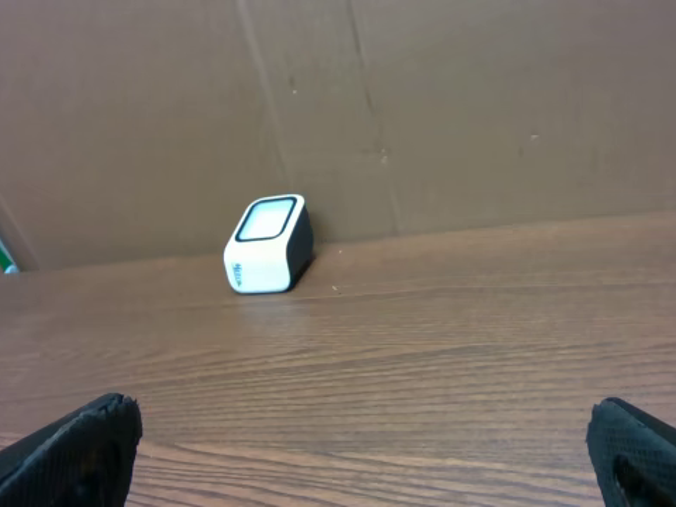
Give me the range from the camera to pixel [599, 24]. Depth: 46.2 centimeters.
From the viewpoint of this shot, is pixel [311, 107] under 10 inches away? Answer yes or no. no
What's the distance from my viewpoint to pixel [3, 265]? Looks like 105.8 centimeters.
